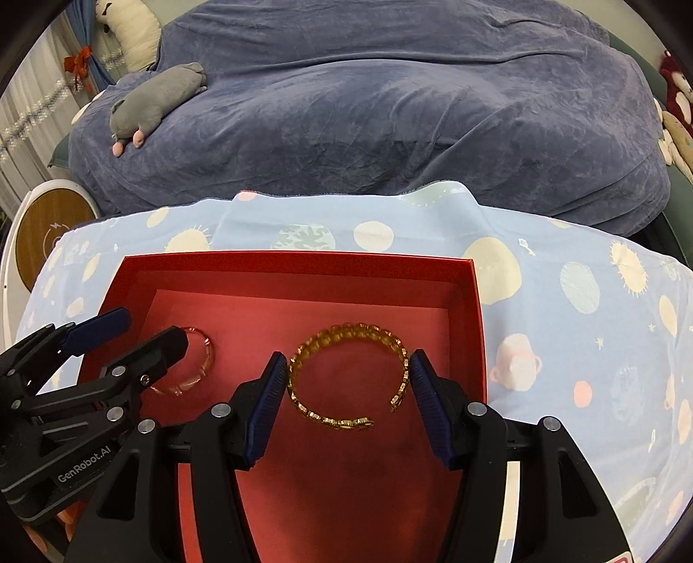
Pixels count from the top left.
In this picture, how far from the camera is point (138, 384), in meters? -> Looks like 0.083 m.
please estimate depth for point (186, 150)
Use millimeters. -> Somewhere near 576 mm.
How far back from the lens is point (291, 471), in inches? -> Somewhere near 4.7 in.
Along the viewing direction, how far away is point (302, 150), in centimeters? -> Approximately 56.1 cm.
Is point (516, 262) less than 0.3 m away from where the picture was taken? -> Yes.
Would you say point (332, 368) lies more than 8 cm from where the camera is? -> Yes.
